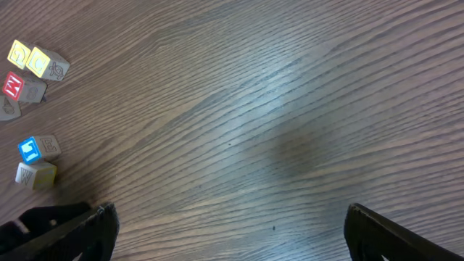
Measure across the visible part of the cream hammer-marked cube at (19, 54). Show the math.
Real size ≈ 3.2 cm
Edges: (15, 64), (24, 42)
Apparent size = √((24 - 15)² + (64 - 42)²) = 24 px
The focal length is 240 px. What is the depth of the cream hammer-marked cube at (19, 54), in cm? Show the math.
Distance = focal length · real size / apparent size = 240 · 3.2 / 24 = 32.0 cm
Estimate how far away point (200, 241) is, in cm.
29.6
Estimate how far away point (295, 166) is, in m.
0.27
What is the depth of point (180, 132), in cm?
29.3
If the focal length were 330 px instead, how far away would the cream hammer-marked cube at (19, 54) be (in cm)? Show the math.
Distance = focal length · real size / apparent size = 330 · 3.2 / 24 = 44.0 cm
